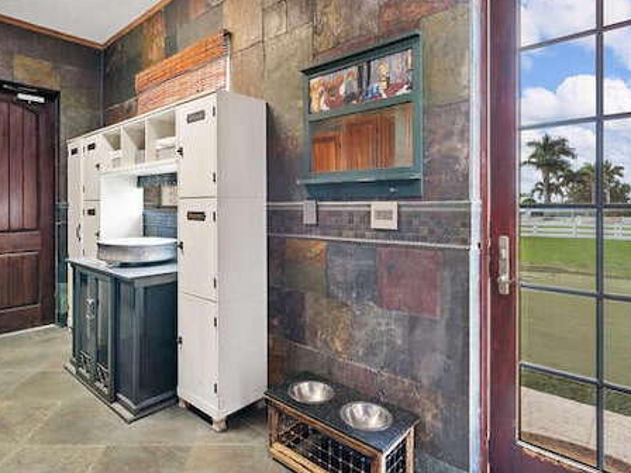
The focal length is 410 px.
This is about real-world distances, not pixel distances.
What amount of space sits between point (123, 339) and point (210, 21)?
2362 millimetres

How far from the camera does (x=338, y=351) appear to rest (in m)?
2.31

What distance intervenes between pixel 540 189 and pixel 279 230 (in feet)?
4.64

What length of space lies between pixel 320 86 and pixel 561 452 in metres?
2.04

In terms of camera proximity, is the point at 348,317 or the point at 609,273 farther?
the point at 348,317

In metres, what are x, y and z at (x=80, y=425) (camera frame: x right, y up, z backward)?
(-1.37, -1.10, -2.35)

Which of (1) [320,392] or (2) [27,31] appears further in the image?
(2) [27,31]

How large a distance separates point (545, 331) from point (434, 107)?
1.08 metres

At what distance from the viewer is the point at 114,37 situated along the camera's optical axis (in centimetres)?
405

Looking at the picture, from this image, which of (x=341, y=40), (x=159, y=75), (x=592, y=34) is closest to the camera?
(x=592, y=34)

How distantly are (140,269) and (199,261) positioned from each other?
54 centimetres

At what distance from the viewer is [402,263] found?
2.03 metres

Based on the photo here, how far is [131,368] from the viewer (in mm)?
2459

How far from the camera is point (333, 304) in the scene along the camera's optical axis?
233 centimetres

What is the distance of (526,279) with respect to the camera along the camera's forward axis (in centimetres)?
188

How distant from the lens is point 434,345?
1.95m

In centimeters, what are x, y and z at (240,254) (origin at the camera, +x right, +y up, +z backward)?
(-45, -10, -241)

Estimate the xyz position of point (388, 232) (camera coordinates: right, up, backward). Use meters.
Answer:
(0.35, 0.02, -2.07)

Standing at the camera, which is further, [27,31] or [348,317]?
[27,31]

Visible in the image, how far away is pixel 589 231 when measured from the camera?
1737 millimetres

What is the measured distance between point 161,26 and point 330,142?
2.31 metres

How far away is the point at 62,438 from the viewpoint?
2228mm

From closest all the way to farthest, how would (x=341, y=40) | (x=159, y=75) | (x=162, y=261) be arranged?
(x=341, y=40)
(x=162, y=261)
(x=159, y=75)
